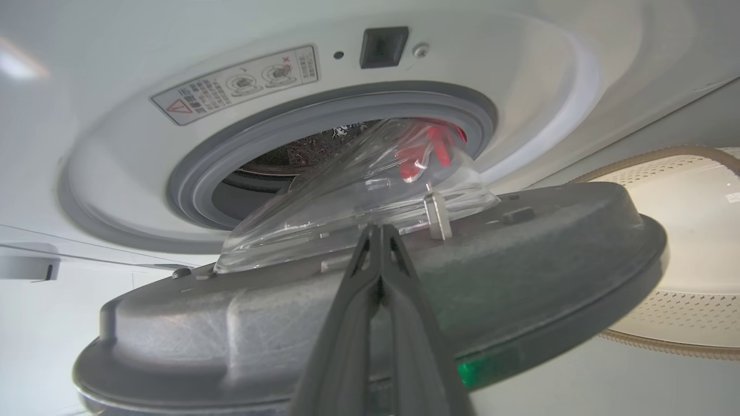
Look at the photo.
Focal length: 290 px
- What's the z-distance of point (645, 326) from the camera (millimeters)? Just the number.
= 405
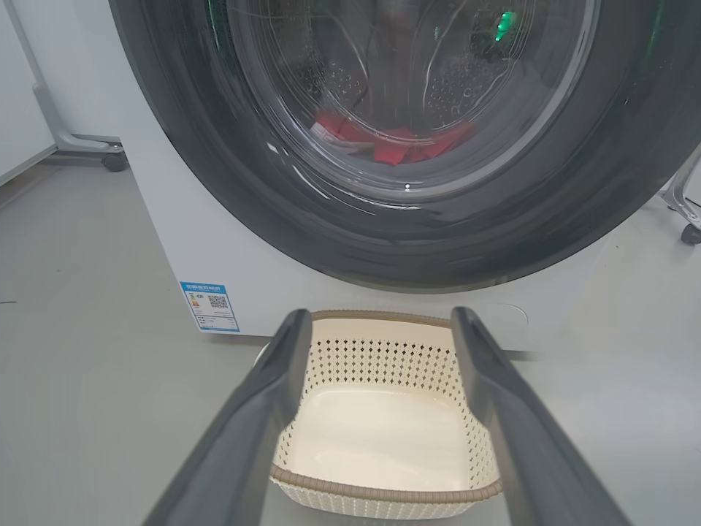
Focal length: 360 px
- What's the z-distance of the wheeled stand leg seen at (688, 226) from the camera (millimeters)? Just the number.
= 819
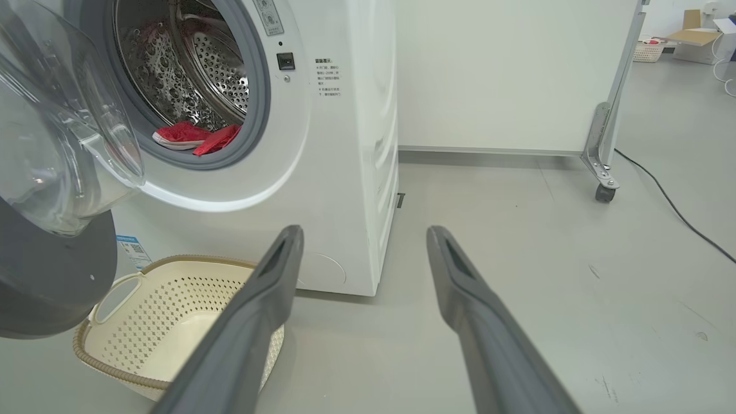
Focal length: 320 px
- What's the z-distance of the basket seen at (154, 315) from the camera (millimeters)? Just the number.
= 529
